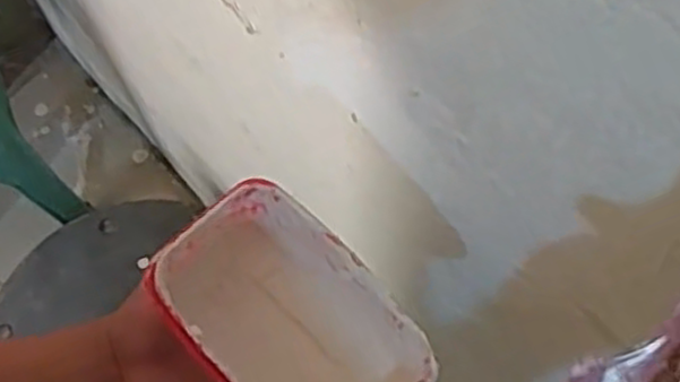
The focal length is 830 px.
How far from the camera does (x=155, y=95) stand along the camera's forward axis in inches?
50.38

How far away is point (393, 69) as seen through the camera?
0.506 m

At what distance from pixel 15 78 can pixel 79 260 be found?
62.4cm

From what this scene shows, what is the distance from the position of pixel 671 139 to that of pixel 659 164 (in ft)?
0.063

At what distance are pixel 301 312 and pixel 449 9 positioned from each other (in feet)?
0.705

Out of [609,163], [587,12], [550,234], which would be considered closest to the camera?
[587,12]

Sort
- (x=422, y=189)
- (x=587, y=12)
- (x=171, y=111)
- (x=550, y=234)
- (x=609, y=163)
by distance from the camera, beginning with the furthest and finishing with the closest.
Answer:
(x=171, y=111) > (x=422, y=189) > (x=550, y=234) > (x=609, y=163) > (x=587, y=12)

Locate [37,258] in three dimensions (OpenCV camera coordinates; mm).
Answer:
(-454, 101, 1242)

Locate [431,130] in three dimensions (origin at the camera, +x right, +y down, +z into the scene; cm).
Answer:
(5.6, -3.7, 51.8)

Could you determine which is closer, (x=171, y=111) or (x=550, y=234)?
(x=550, y=234)

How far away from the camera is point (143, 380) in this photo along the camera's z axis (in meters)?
0.520

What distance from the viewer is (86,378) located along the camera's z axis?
518 mm

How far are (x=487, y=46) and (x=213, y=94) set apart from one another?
590 mm

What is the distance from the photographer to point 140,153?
1657mm

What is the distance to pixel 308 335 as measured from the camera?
20.38 inches

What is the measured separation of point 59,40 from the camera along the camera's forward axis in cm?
173.4

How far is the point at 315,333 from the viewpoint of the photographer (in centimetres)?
51.6

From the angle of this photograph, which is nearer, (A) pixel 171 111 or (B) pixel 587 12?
(B) pixel 587 12

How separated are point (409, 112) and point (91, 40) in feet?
3.328

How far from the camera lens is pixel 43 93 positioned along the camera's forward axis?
170.9 centimetres

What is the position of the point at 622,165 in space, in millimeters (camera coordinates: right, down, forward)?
(122, -11, 364)

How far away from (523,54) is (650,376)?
15.7 centimetres
